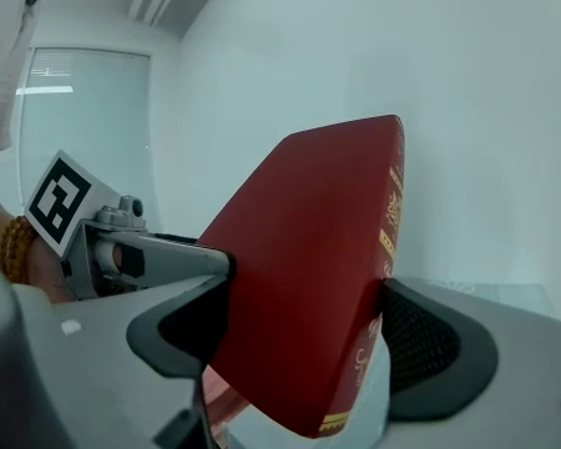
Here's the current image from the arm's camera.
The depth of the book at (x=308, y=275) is 12.1 cm.
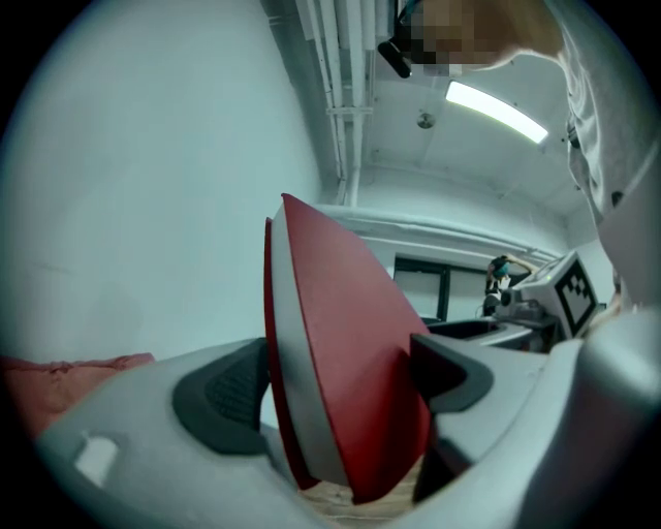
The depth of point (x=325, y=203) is 215.7 cm.
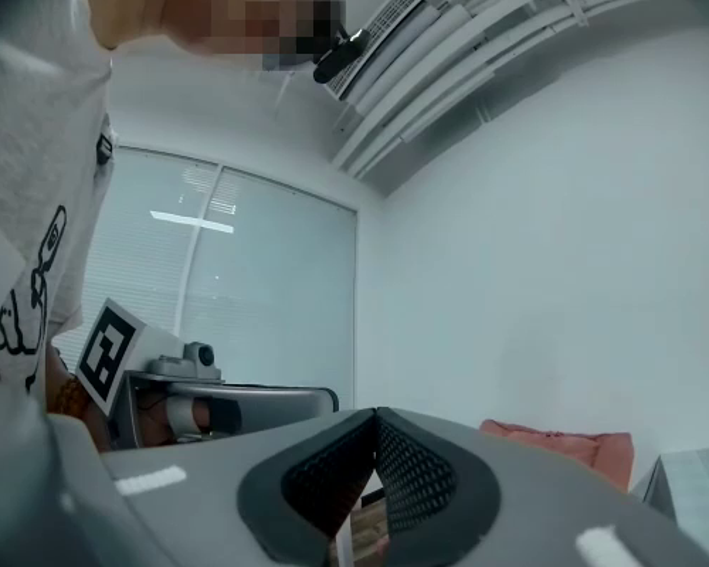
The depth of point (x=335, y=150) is 188.5 cm.
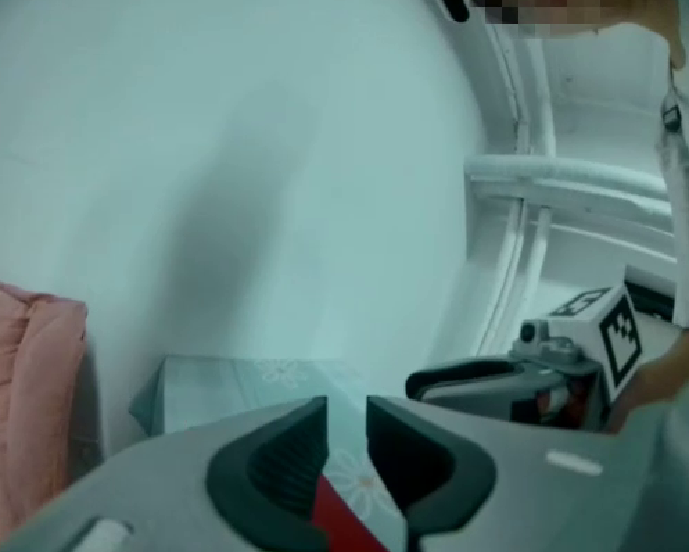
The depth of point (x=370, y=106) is 62.9 cm.
